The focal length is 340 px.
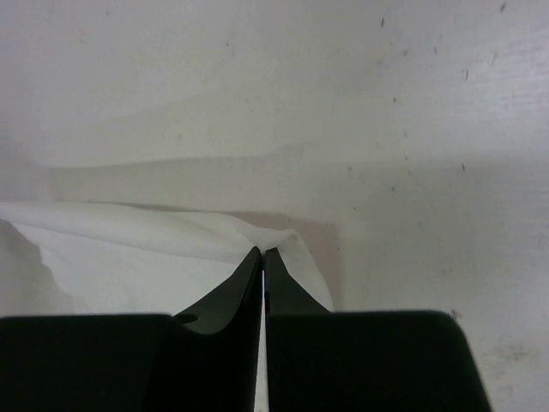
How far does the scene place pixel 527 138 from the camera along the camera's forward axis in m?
0.151

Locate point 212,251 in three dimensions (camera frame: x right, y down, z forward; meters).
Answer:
(-0.048, 0.032, 0.254)

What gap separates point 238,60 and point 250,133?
0.158 feet

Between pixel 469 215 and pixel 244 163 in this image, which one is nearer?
pixel 469 215

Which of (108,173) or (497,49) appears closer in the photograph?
(497,49)

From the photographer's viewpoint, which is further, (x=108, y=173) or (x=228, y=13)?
(x=108, y=173)

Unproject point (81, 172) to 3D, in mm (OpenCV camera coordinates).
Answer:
(-198, -37, 339)

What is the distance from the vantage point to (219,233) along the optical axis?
251 mm

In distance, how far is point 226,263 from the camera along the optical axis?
0.253 meters

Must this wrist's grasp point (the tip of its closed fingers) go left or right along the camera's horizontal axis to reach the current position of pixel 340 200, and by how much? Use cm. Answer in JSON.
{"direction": "right", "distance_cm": 4.4}

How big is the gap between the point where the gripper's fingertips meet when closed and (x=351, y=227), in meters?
0.073

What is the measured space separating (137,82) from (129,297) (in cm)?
20.1

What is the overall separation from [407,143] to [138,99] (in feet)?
0.711

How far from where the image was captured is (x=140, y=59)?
0.884 feet

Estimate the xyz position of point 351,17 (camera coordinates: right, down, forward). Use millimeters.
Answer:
(41, -104, 181)

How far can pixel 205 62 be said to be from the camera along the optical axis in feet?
0.776

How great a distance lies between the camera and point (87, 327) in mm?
33

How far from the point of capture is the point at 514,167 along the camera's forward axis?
0.510 ft

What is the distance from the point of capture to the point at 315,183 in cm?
20.9

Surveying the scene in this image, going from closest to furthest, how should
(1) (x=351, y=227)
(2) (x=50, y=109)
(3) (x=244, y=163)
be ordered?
(1) (x=351, y=227) → (3) (x=244, y=163) → (2) (x=50, y=109)

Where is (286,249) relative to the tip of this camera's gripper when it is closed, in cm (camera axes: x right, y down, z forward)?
(1.2, 0.7, 7.4)

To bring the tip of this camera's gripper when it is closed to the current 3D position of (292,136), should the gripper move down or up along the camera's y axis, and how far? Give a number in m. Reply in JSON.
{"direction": "up", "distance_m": 0.064}

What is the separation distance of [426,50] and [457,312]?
137 mm

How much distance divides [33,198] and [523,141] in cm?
47.4

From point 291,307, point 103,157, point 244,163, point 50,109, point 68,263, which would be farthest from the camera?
point 68,263

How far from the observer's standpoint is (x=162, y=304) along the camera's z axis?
0.305 meters

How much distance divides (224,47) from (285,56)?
0.160 ft
